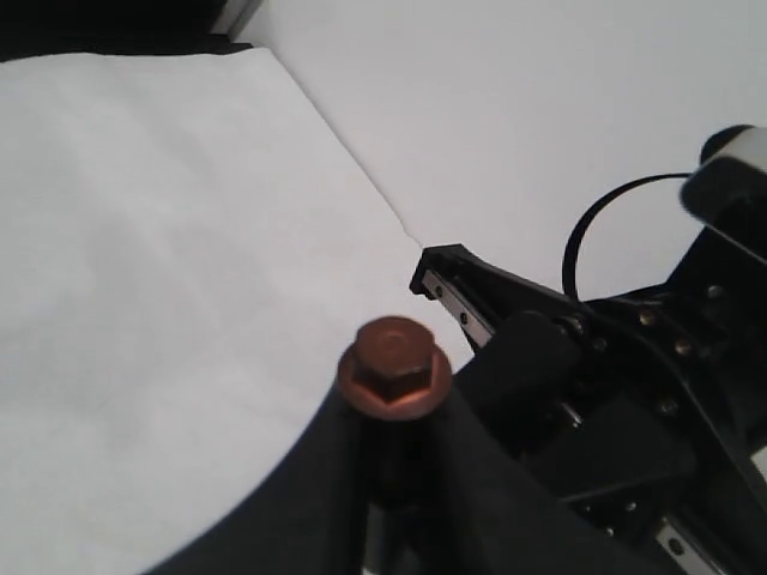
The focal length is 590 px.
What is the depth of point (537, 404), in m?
0.158
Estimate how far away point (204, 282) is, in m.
0.486
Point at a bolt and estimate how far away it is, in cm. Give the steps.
Position in the image: (394, 367)
Edges: (369, 415), (426, 327)
Apparent size = √((426 - 369)² + (415 - 327)²) = 105 px
Actual size ≈ 1.7 cm
Distance from the camera = focal length · actual size / apparent size = 590 · 1.7 / 105 = 9.6 cm
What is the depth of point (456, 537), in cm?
6.6
